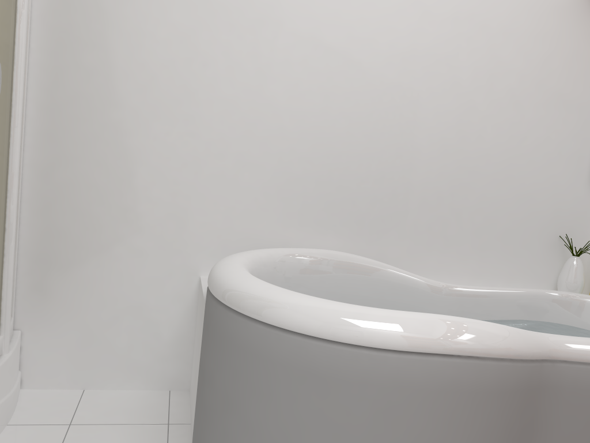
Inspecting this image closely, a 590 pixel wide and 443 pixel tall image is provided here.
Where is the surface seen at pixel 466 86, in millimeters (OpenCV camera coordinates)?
(749, -588, 2232)

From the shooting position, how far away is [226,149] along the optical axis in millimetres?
2040

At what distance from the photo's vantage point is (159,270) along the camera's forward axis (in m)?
2.04

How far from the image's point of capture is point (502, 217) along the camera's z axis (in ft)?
7.71

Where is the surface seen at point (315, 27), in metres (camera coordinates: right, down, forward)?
(0.08, -0.78, 2.05)

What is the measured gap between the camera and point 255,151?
81.4 inches

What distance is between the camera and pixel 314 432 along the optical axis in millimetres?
1210

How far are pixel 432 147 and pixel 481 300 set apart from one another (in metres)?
0.68

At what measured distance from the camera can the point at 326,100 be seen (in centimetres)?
210

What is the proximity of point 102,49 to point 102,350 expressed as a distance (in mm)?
1162

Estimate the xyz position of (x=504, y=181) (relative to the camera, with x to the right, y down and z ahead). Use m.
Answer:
(0.96, -0.18, 2.33)

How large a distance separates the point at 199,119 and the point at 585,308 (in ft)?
5.85

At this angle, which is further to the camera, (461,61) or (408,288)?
(461,61)

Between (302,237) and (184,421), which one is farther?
(302,237)

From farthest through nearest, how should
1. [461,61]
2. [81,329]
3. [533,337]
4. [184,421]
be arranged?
[461,61]
[81,329]
[184,421]
[533,337]

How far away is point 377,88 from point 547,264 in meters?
1.19

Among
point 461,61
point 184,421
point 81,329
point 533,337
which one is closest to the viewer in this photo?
point 533,337

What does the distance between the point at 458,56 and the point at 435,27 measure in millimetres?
159

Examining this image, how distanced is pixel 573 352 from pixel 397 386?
2.03ft

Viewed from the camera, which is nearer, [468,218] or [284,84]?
[284,84]

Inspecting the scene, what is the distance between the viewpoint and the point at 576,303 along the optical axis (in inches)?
85.6

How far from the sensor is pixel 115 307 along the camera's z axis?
79.7 inches

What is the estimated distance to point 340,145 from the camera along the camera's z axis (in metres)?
2.14
